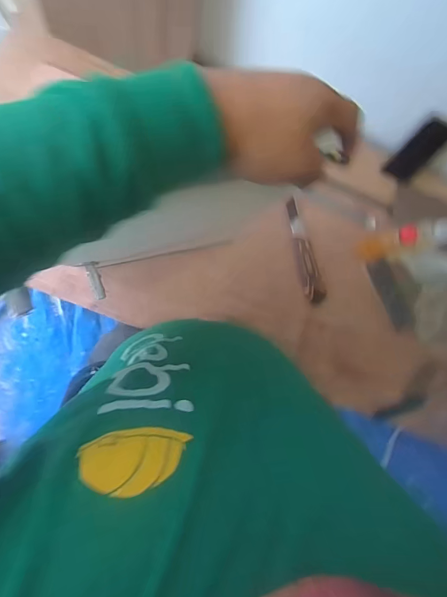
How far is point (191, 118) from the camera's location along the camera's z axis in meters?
0.192

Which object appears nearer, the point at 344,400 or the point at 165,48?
the point at 165,48

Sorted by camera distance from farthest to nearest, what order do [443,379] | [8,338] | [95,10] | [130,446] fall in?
[8,338] > [443,379] > [95,10] > [130,446]

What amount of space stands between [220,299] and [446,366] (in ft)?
1.869

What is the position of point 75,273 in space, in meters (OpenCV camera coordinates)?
(-0.318, -0.054, 0.764)

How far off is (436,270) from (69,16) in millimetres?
964

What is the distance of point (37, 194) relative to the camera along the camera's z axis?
0.605 ft

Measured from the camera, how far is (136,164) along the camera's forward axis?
0.639ft

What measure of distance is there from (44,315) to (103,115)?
136.5 centimetres

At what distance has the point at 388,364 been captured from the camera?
0.832m

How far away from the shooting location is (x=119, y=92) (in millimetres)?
183

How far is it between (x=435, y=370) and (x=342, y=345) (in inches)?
10.20

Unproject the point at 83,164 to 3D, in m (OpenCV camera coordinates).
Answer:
(-0.073, -0.070, 0.187)

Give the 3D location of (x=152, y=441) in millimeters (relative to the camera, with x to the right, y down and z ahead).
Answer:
(-42, 86, 214)

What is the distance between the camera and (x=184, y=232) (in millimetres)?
778

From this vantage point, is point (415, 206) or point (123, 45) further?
point (415, 206)

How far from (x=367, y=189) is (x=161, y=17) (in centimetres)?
57.7

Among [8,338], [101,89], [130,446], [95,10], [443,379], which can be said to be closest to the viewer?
[101,89]

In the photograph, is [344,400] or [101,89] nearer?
[101,89]

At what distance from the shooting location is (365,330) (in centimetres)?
82.4

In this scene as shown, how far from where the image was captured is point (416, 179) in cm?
90.1

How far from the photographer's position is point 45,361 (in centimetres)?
139.2

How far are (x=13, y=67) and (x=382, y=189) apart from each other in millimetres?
869
